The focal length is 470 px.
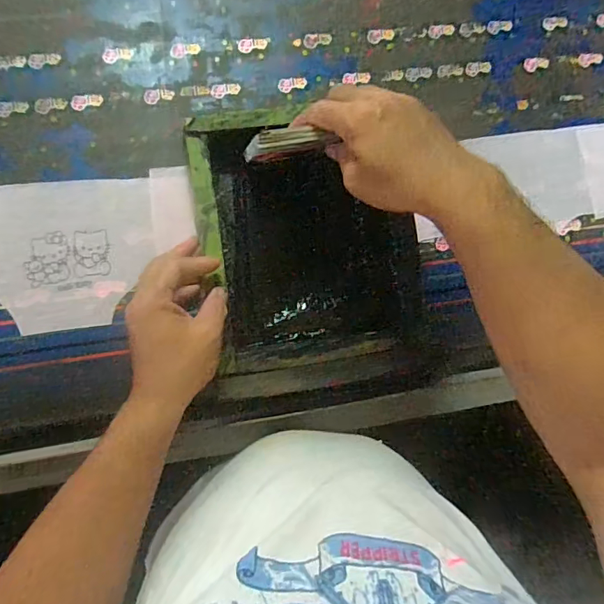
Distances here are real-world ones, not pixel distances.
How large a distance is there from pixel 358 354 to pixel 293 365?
0.069 meters

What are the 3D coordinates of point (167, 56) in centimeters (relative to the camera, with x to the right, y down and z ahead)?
(-15.3, -27.4, 50.1)

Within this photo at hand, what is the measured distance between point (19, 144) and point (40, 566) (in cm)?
39.7

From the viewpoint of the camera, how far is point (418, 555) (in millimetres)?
339

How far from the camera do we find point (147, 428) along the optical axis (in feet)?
1.240

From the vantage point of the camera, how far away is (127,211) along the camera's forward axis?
18.80 inches

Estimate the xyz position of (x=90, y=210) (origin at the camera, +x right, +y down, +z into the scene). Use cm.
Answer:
(-22.4, -9.7, 46.9)

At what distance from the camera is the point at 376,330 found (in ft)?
1.628

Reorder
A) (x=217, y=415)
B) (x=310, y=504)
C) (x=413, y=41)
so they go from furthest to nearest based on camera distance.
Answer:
(x=413, y=41) → (x=217, y=415) → (x=310, y=504)

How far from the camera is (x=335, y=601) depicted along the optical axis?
0.993ft

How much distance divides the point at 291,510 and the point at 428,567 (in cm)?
9.8

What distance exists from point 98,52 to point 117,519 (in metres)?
0.467

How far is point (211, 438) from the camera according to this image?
447mm

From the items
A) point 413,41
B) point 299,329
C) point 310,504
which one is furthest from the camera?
point 413,41

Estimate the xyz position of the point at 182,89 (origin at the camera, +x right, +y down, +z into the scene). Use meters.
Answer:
(-0.136, -0.236, 0.501)

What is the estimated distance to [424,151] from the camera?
14.36 inches

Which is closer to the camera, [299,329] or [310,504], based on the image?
[310,504]

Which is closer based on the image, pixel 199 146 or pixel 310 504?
pixel 310 504

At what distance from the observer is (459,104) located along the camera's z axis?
1.870 ft

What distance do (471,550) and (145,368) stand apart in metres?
0.290

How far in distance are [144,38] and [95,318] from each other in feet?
1.030

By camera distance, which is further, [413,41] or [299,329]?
[413,41]

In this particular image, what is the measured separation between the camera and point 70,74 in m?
0.480
